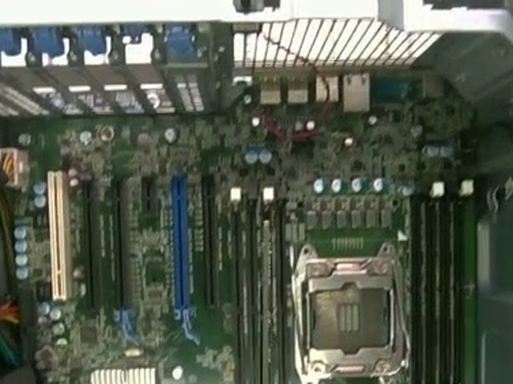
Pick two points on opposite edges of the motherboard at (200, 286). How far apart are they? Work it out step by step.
Actual span ≈ 31.4 cm
Edge pixels: (29, 292), (473, 278)
Span in the image = √((473 - 29)² + (292 - 278)²) = 444 px
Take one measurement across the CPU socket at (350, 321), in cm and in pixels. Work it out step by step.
Actual span ≈ 8.5 cm
Edge pixels: (348, 257), (352, 377)
Span in the image = √((352 - 348)² + (377 - 257)²) = 120 px
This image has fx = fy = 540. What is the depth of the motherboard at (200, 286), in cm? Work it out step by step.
Distance from the camera = focal length × actual span / span in the image = 540 × 31.4 / 444 = 38.2 cm
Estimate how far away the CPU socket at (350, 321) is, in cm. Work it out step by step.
Distance from the camera = focal length × actual span / span in the image = 540 × 8.5 / 120 = 38.2 cm
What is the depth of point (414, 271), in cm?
38.0
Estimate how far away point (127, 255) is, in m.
0.37
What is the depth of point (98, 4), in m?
0.22
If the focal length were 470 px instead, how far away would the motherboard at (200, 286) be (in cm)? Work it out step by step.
Distance from the camera = focal length × actual span / span in the image = 470 × 31.4 / 444 = 33.2 cm
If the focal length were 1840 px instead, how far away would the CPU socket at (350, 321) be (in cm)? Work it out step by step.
Distance from the camera = focal length × actual span / span in the image = 1840 × 8.5 / 120 = 130.3 cm
